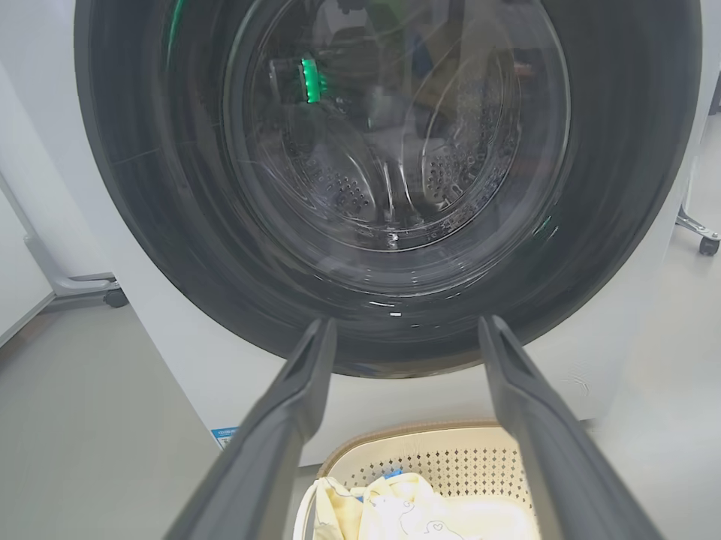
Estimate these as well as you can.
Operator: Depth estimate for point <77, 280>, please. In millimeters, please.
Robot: Approx. 1111mm.
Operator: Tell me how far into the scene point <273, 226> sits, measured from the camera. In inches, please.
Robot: Approx. 15in.
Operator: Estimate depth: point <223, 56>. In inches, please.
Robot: Approx. 12in.
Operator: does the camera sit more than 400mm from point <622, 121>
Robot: No.
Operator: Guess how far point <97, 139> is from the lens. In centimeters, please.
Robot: Approx. 29cm.
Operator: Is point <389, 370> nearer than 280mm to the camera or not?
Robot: No.
